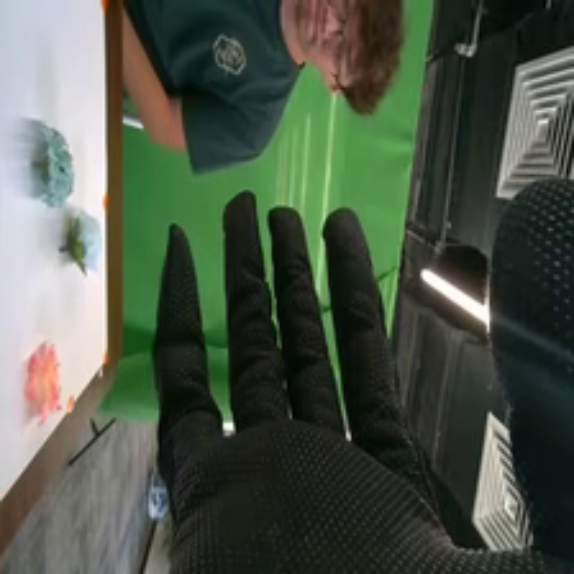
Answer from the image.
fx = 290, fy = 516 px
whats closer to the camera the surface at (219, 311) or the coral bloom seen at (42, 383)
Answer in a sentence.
In the comparison between the surface at (219, 311) and the coral bloom seen at (42, 383), the closer to the camera is the coral bloom seen at (42, 383).

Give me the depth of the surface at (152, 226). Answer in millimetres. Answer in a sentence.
The surface at (152, 226) appears at a camera distance of 1313 mm.

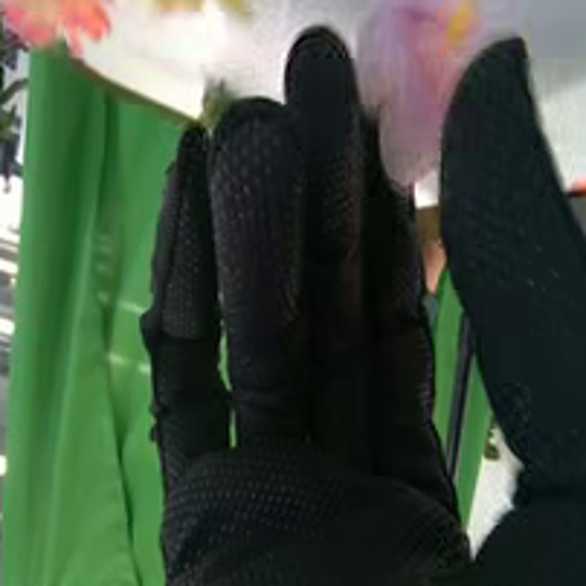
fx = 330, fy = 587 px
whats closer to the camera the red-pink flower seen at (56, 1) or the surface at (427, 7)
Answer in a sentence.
In the comparison between the red-pink flower seen at (56, 1) and the surface at (427, 7), the closer to the camera is the surface at (427, 7).

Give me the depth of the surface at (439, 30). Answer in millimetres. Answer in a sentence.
The surface at (439, 30) appears at a camera distance of 88 mm.

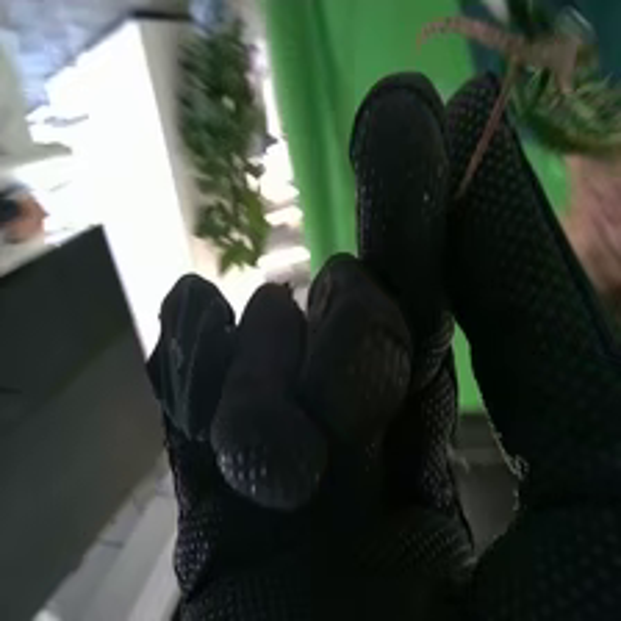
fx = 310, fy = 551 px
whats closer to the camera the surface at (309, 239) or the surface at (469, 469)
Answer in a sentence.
In the comparison between the surface at (309, 239) and the surface at (469, 469), the closer to the camera is the surface at (309, 239).

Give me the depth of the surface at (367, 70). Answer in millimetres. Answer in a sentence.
The surface at (367, 70) appears at a camera distance of 1250 mm.

